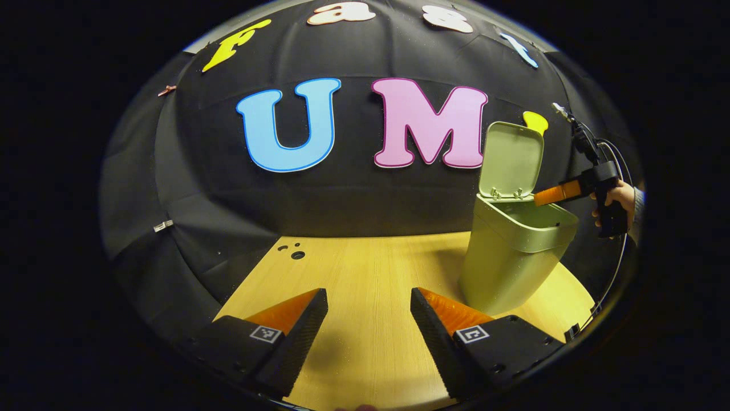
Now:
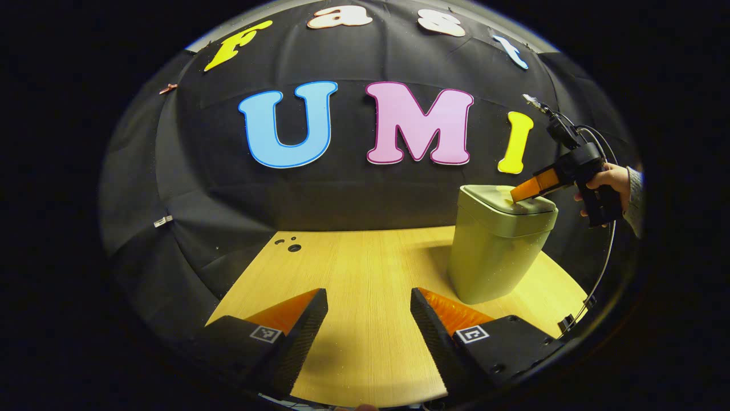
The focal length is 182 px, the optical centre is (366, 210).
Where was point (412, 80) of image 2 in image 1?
[422, 76]
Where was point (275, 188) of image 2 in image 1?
[277, 192]
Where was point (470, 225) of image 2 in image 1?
[484, 233]
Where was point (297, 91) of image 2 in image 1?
[298, 90]
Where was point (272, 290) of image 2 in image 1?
[274, 301]
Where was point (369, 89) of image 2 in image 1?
[376, 86]
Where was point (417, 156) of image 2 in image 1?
[429, 159]
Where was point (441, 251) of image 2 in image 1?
[453, 259]
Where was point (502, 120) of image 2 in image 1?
[518, 120]
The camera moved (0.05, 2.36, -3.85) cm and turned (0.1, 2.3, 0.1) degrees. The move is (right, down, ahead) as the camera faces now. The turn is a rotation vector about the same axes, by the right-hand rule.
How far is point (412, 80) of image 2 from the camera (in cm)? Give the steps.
Same point in image 1: (422, 76)
Lens distortion: too large to triangulate
Depth by eye ≈ 41.1 cm
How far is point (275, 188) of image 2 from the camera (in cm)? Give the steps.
Same point in image 1: (277, 192)
Lens distortion: too large to triangulate
Depth by eye ≈ 59.1 cm
